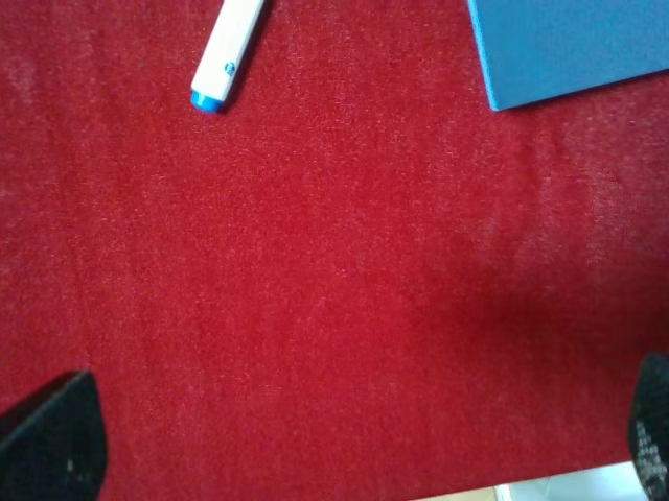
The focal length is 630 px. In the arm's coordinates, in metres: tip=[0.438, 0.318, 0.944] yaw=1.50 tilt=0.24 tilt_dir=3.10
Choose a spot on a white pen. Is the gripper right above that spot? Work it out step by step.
White pen: pixel (240, 18)
Going straight down, the gripper lands at: (348, 247)
Offset right in the image ≈ -0.050 m
Offset up in the image ≈ 0.111 m
Image right, in the arm's axes = (cos(yaw), sin(yaw)) = (cos(1.50), sin(1.50)) = (0.071, 0.997)
Image up, in the arm's axes = (-sin(yaw), cos(yaw)) = (-0.997, 0.071)
Move = offset right * image right + offset up * image up = -0.050 * (0.071, 0.997) + 0.111 * (-0.997, 0.071) = (-0.114, -0.042) m
Target = tip + move = (0.438, 0.318) + (-0.114, -0.042) = (0.324, 0.276) m
Length of the move = sqrt((-0.114)^2 + (-0.042)^2) = 0.121 m
Lined up (within 0.02 m)? 0.121 >= 0.02, so no
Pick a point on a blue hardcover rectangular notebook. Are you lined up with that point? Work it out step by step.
Blue hardcover rectangular notebook: pixel (545, 49)
Going straight down, the gripper lands at: (348, 247)
Offset right in the image ≈ 0.091 m
Offset up in the image ≈ 0.094 m
Image right, in the arm's axes = (cos(yaw), sin(yaw)) = (cos(1.50), sin(1.50)) = (0.071, 0.997)
Image up, in the arm's axes = (-sin(yaw), cos(yaw)) = (-0.997, 0.071)
Move = offset right * image right + offset up * image up = 0.091 * (0.071, 0.997) + 0.094 * (-0.997, 0.071) = (-0.087, 0.097) m
Target = tip + move = (0.438, 0.318) + (-0.087, 0.097) = (0.351, 0.415) m
Length of the move = sqrt((-0.087)^2 + 0.097^2) = 0.130 m
Lined up (within 0.02 m)? 0.130 >= 0.02, so no
